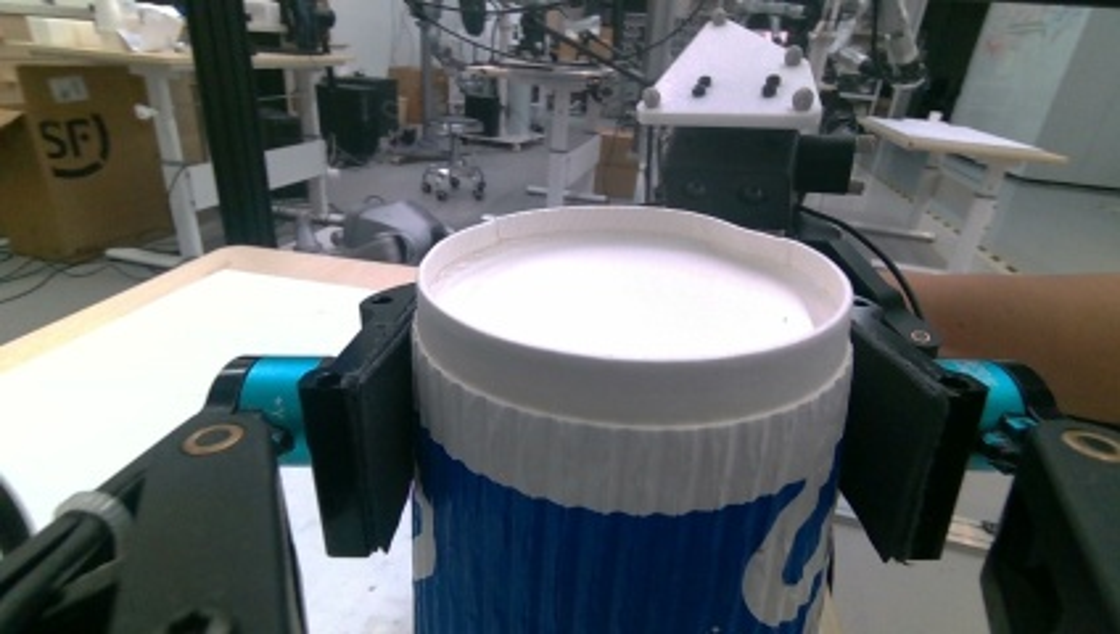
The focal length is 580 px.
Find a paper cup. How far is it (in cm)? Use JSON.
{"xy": [685, 540], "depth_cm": 6.7}
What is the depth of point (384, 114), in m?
3.744
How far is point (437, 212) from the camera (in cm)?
294.0
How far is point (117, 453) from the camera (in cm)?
31.8
